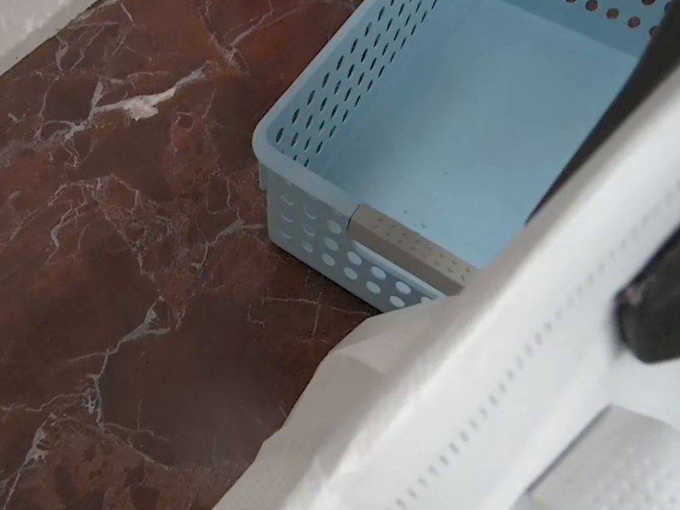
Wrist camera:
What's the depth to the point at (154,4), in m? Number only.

0.458

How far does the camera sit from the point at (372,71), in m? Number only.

0.396

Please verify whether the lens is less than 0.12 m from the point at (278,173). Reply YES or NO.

NO

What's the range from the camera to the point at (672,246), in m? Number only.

0.110

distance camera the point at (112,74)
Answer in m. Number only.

0.416

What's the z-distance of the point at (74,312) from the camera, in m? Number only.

0.314

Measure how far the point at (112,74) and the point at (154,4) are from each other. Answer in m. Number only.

0.075

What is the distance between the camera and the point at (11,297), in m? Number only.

0.313

